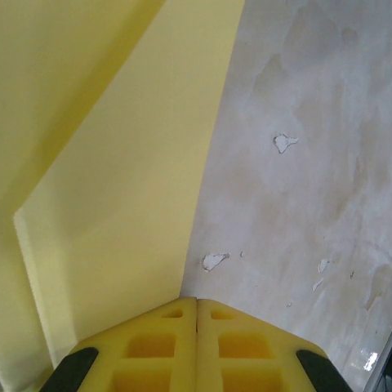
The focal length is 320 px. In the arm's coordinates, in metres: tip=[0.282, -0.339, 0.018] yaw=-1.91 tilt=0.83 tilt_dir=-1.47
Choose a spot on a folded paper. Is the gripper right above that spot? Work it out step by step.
Folded paper: at (101, 204)
Spot straight below the gripper: (187, 311)
Gap right in the picture ≈ -0.031 m
Gap up in the picture ≈ 0.036 m
Picture right, in the arm's axes = (cos(yaw), sin(yaw)) = (cos(-1.91), sin(-1.91)) = (-0.333, -0.943)
Picture up, in the arm's axes = (-sin(yaw), cos(yaw)) = (0.943, -0.333)
Move = gap right · picture right + gap up · picture up = -0.031 · (-0.333, -0.943) + 0.036 · (0.943, -0.333) = (0.044, 0.017) m
Target = tip + move = (0.282, -0.339) + (0.044, 0.017) = (0.326, -0.322) m
Distance to move = √(0.044² + 0.017²) = 0.047 m
Lined up (within 0.02 m)? 0.047 ≥ 0.02, so no
